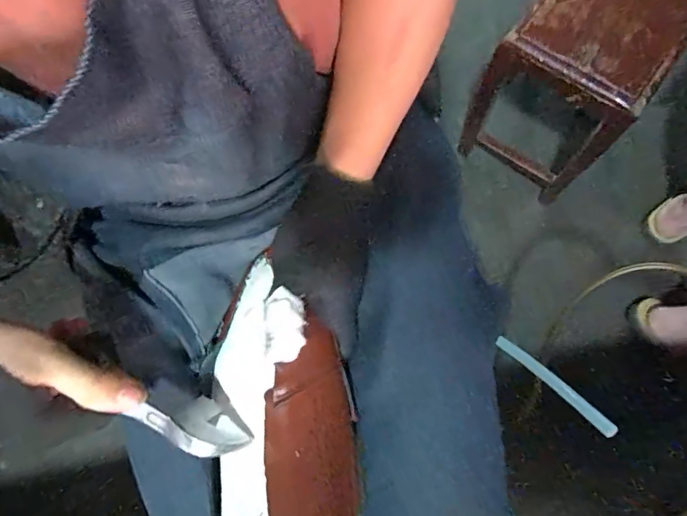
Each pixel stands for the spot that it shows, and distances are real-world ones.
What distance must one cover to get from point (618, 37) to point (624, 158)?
45.9cm

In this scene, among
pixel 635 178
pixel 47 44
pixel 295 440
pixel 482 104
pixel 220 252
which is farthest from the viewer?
pixel 635 178

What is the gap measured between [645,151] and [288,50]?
1081mm

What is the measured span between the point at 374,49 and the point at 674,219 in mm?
994

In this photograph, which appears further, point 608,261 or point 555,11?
point 608,261

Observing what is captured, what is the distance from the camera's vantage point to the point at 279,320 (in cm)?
30.6

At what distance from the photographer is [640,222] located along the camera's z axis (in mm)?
1090

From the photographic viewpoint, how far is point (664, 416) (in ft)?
3.190

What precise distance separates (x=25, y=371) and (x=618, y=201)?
1251 mm

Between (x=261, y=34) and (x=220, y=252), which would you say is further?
(x=220, y=252)

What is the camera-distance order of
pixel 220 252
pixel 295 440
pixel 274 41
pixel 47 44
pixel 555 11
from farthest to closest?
pixel 555 11 → pixel 220 252 → pixel 295 440 → pixel 274 41 → pixel 47 44

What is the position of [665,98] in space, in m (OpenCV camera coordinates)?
(0.679, -0.336, 0.986)

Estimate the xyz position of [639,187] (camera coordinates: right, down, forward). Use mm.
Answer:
(689, -163, 1089)

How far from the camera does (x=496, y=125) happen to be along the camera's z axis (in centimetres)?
104.2

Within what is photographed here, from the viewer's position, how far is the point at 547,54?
755mm

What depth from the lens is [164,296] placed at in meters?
0.352

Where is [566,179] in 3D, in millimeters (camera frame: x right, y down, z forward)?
(441, -156, 924)

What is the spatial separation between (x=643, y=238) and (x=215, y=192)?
1.087 meters

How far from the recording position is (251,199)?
354 mm

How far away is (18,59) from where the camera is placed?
224mm

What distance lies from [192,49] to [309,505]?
0.257 meters

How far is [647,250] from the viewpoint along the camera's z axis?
1080 mm

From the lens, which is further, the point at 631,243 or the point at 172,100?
the point at 631,243
